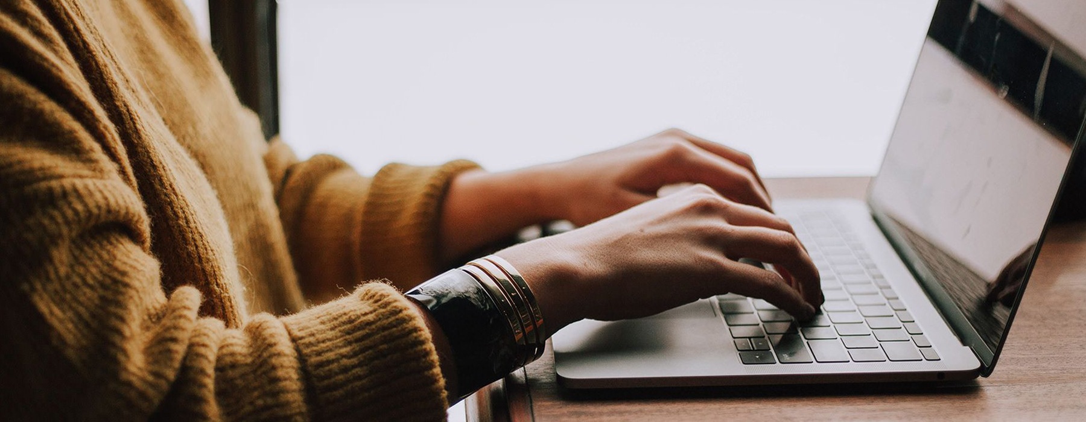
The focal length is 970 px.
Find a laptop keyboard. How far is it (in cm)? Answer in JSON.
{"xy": [843, 310], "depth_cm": 52.7}
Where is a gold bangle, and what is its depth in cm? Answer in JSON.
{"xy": [527, 298], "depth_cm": 47.3}
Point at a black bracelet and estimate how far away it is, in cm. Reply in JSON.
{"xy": [470, 329], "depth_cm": 46.2}
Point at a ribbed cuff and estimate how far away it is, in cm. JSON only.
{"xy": [405, 220], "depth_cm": 62.9}
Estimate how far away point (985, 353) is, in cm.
47.6
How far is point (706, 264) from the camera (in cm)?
50.4
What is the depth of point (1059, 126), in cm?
47.1
